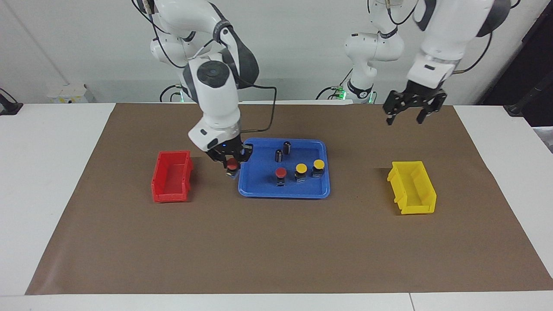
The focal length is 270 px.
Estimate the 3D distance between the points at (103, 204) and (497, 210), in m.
1.406
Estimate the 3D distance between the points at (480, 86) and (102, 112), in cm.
251.0
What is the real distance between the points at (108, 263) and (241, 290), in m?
0.425
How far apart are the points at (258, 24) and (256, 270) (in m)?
1.359
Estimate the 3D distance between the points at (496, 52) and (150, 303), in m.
2.409
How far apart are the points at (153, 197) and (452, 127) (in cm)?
127.3
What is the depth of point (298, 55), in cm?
176.0
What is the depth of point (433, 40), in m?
0.525
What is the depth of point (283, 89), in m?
1.988
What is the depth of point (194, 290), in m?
0.781
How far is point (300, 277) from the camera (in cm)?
80.7
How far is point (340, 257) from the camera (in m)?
0.845
